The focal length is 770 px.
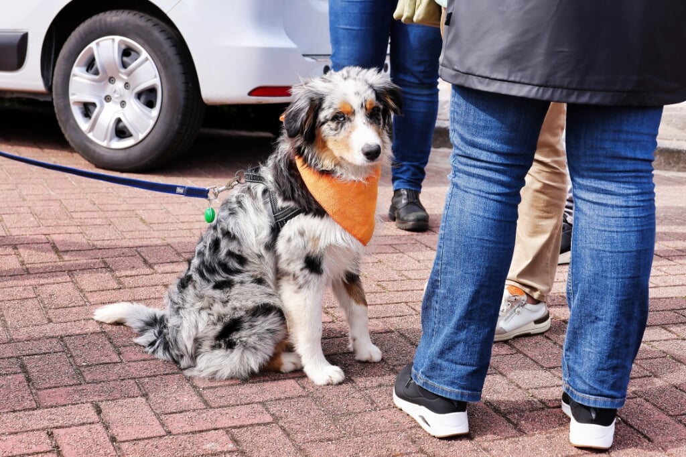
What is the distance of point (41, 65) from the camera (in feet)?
20.7

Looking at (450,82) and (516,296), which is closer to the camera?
(450,82)

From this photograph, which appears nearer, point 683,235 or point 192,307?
point 192,307

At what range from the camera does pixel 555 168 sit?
140 inches

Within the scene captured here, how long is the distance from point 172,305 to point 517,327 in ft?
5.15

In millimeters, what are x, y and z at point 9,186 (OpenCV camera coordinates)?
(-2464, -310, 5699)

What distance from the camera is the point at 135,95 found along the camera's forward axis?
238 inches

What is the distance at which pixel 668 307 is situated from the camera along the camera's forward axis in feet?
13.4

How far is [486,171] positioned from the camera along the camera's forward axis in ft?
8.06

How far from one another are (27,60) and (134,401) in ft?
14.3

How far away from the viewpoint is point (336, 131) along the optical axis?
10.2 ft

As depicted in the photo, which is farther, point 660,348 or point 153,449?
point 660,348

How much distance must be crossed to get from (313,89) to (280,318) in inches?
36.9

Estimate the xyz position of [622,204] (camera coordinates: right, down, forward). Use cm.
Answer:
(87, -7, 239)

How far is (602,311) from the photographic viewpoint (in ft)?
8.11

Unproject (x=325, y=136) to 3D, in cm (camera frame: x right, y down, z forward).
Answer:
(-7, -37, 311)

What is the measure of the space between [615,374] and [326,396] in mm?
1073

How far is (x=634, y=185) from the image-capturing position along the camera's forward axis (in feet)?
7.84

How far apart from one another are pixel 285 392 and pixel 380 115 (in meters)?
1.21

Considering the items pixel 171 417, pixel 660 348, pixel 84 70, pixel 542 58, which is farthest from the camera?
pixel 84 70

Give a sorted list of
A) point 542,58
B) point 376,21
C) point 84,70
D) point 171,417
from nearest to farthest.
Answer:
1. point 542,58
2. point 171,417
3. point 376,21
4. point 84,70

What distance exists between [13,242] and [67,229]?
0.38 metres

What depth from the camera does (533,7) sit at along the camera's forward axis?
85.7 inches
